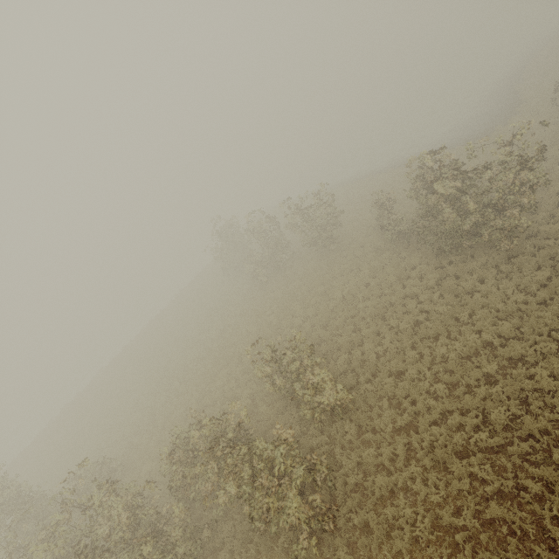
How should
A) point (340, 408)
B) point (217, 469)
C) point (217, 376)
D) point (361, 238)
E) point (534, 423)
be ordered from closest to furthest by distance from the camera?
point (534, 423) → point (217, 469) → point (340, 408) → point (217, 376) → point (361, 238)

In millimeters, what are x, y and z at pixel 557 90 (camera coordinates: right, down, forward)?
(18196, -12368, 18281)

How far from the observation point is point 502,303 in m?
12.1

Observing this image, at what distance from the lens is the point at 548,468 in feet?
24.9

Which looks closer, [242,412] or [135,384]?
[242,412]

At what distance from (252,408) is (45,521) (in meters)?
11.2

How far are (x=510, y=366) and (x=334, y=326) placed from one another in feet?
27.4

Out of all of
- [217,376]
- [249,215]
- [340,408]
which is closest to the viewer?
[340,408]

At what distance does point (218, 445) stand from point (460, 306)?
12324 mm

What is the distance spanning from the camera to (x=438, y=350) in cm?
1205

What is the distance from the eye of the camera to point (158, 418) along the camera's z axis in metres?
19.3

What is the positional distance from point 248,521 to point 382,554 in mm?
4691

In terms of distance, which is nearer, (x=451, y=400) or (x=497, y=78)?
(x=451, y=400)

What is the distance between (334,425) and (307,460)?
6.12 ft

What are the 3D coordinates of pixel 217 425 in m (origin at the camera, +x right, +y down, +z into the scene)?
(-2.45, 5.82, 11.12)

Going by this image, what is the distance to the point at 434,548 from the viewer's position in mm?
7988

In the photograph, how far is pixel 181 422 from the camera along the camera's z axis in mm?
18312

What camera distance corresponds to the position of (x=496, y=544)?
7.49 meters

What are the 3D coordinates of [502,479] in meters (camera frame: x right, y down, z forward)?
(6.40, 5.75, 8.02)

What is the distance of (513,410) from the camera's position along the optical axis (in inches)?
364

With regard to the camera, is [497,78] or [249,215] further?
[497,78]
